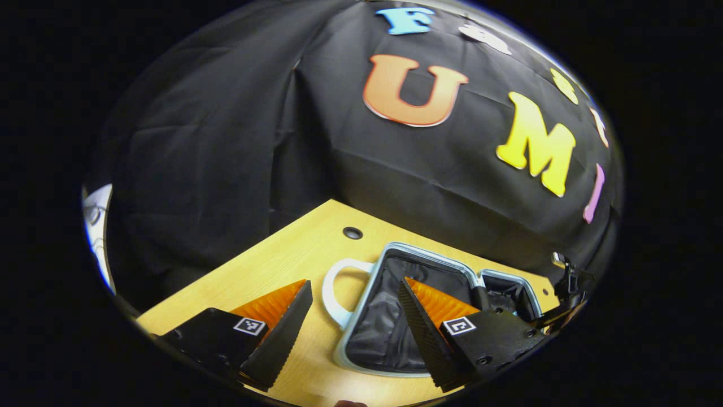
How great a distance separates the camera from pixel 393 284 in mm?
264

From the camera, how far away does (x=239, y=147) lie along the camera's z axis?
1.348ft

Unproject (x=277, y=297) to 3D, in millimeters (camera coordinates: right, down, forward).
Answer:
(-58, 72, 99)

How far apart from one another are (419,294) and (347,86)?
57.7 cm

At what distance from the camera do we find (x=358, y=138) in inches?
18.50

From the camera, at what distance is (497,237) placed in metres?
0.44

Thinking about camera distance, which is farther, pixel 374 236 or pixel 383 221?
pixel 383 221

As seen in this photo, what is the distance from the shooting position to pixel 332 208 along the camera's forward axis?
0.50 meters

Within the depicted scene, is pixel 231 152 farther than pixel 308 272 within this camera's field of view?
Yes

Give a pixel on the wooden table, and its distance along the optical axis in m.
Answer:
(271,265), 0.255 m

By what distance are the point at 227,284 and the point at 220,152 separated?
402 mm

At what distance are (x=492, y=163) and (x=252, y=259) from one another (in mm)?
606

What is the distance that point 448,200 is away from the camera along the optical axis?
0.45 m

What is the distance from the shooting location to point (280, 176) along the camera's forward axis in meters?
0.55

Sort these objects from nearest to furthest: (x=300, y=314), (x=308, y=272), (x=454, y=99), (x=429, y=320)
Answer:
(x=429, y=320) → (x=300, y=314) → (x=308, y=272) → (x=454, y=99)

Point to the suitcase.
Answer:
(361,299)

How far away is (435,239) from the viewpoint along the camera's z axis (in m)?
0.52

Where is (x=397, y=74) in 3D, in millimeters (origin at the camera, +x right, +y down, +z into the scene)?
(107, -431, 377)

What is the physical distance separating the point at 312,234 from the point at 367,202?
0.716 ft
